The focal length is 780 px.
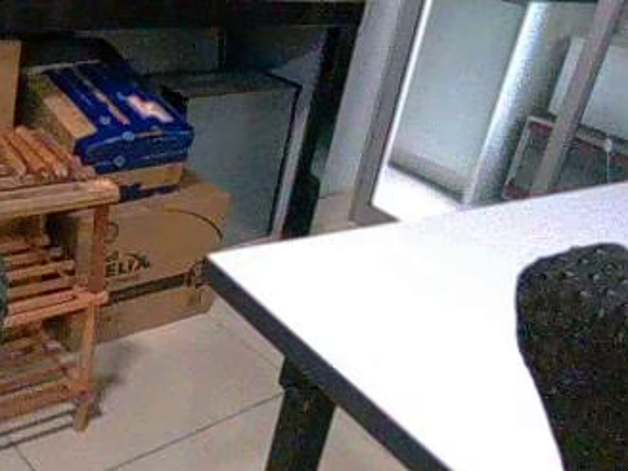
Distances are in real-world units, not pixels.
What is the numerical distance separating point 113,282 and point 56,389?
9.75 inches

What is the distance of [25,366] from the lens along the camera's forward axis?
1.259 m

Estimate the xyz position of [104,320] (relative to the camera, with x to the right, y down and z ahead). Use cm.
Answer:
(-37.9, 15.4, 137.3)

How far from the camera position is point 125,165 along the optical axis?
1.297 m

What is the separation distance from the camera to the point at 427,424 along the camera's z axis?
1.284ft

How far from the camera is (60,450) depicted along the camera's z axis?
3.826 feet

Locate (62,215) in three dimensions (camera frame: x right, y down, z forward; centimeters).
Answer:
(-42.6, -3.4, 127.1)

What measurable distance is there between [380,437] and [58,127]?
0.996 m

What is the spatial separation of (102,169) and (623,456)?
4.095ft

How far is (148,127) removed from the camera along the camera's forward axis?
129.9 centimetres

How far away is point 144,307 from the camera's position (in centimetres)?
142.6

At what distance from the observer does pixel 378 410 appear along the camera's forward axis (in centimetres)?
39.6

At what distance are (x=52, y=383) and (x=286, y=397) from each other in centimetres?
87.5

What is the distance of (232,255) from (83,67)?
3.257ft

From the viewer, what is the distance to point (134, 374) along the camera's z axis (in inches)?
53.18

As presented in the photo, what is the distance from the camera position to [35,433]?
1183mm

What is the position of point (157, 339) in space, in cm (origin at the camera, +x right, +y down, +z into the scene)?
(-29.5, 19.7, 144.7)
